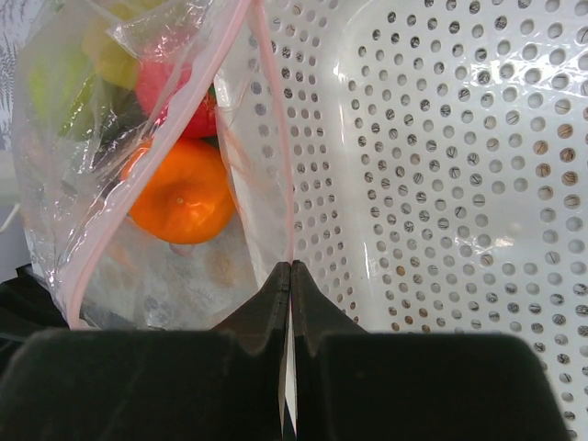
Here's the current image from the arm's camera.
1. Quick one: depth of point (x=292, y=39)?
20.8 cm
2. Determine whether point (x=232, y=424) or point (x=388, y=45) is closer to the camera.
point (x=232, y=424)
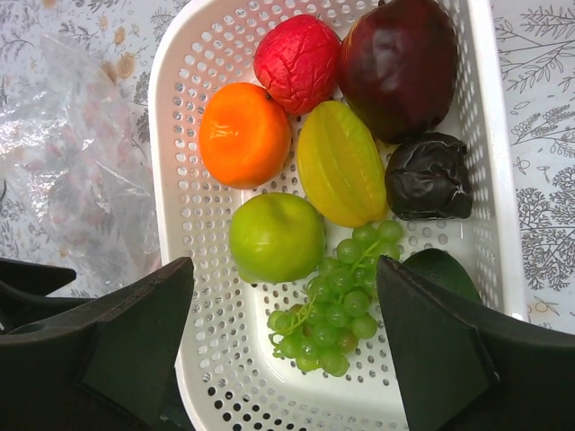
3. Quick one: depth of point (x=321, y=341)?
26.5 cm
4. Determine whether point (x=526, y=270) or point (x=183, y=269) is closer to the camera.
point (x=183, y=269)
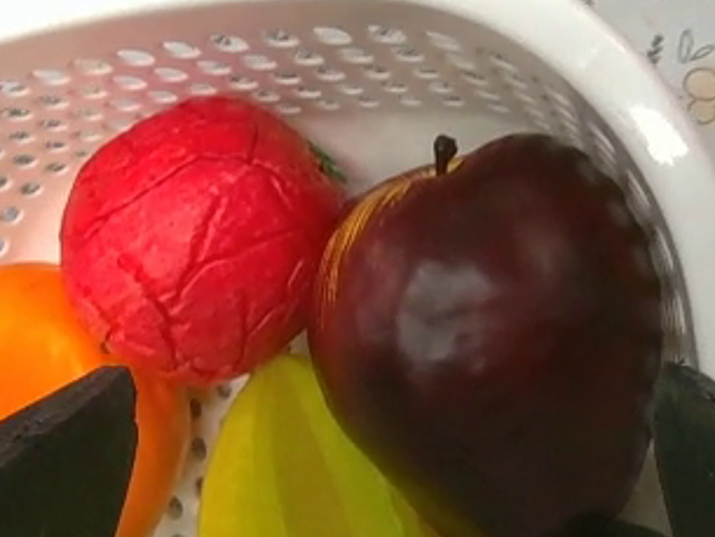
5. Quick one: depth of point (x=350, y=362)?
17.9 cm
6. Determine whether point (x=207, y=139) or point (x=655, y=85) is closer to the camera.
point (x=655, y=85)
